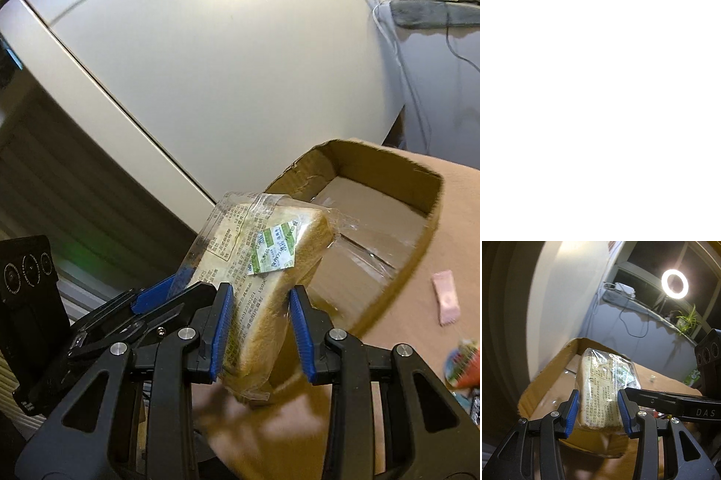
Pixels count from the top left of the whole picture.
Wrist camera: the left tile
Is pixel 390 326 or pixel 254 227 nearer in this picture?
pixel 254 227

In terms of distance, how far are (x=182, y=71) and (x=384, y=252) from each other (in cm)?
27.4

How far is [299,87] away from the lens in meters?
0.261

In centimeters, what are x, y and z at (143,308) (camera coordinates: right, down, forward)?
(-7.1, 5.0, 15.0)

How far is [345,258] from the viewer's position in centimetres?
21.5

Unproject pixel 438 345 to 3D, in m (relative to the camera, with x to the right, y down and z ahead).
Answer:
(0.160, 0.091, 0.117)

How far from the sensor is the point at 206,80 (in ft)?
0.640

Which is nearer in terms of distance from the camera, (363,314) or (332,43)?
(363,314)

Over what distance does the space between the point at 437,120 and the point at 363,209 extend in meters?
0.557

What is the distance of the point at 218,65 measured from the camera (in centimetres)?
19.4

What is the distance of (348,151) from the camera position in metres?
0.232

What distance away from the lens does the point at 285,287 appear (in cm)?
10.6

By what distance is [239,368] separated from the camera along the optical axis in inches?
3.96

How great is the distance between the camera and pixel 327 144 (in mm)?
246

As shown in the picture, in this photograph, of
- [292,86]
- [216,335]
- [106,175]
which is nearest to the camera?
[216,335]

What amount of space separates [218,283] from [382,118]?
0.545 metres

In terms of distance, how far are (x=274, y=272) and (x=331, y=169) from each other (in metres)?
0.225

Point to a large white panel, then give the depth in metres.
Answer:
(219, 92), 0.210 metres
